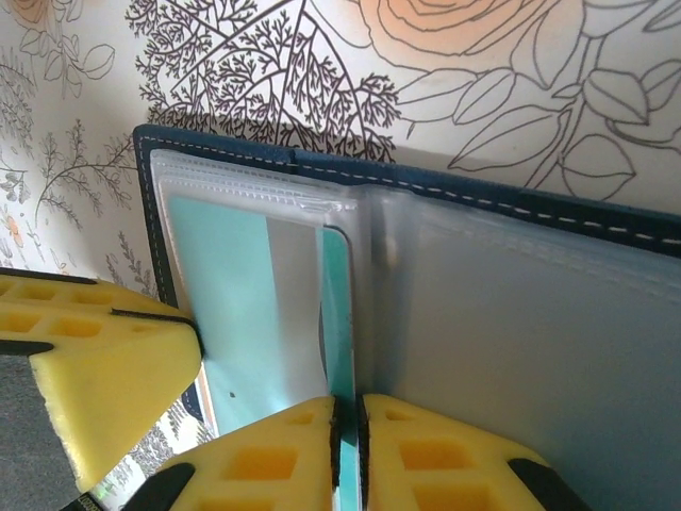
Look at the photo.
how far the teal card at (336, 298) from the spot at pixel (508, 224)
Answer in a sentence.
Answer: I'd say 3.4 cm.
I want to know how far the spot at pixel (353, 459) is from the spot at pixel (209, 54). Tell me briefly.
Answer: About 10.0 cm.
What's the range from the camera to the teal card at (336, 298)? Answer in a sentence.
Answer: The depth is 8.0 cm.
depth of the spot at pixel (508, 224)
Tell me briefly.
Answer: 6.6 cm or so.
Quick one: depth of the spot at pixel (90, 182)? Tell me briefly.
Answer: 15.0 cm from the camera.
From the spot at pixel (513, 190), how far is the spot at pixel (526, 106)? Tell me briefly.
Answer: Close to 1.2 cm.
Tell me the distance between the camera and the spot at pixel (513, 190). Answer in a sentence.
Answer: The spot at pixel (513, 190) sits about 6.5 cm away.
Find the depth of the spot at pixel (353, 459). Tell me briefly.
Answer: Looks like 9.6 cm.
